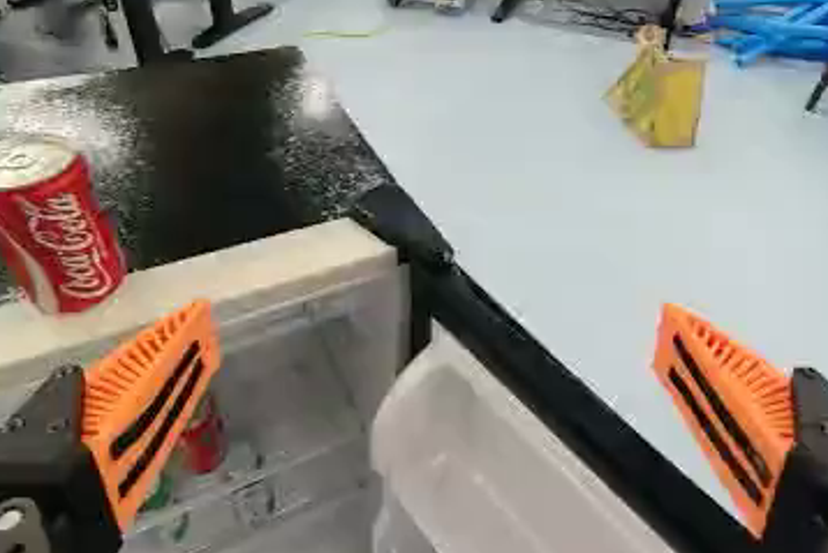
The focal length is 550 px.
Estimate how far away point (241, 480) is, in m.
0.663
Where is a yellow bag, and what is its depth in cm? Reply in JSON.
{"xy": [658, 93], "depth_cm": 207.0}
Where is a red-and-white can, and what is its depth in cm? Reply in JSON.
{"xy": [40, 214], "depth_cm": 31.0}
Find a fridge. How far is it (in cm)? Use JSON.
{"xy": [401, 480], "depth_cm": 43.3}
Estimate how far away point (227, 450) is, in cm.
69.2
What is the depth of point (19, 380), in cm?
33.5
